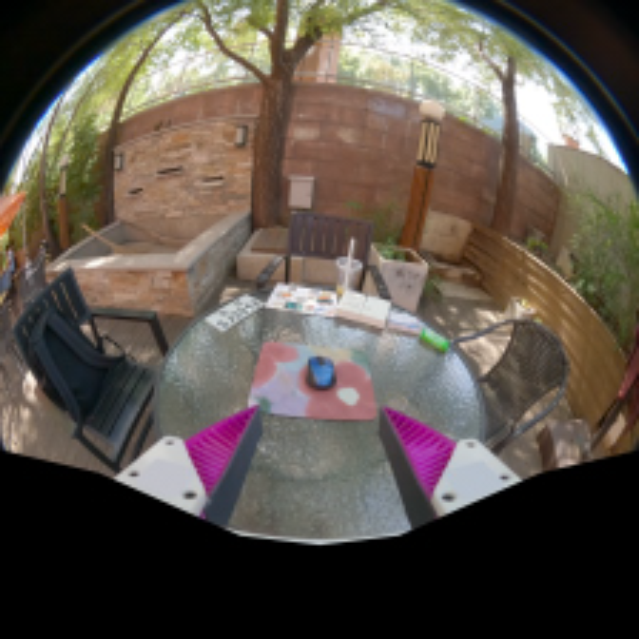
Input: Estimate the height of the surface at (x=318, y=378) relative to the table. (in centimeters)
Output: 3.0
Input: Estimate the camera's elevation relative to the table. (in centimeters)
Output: 41.4
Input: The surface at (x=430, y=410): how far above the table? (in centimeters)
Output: 0.0
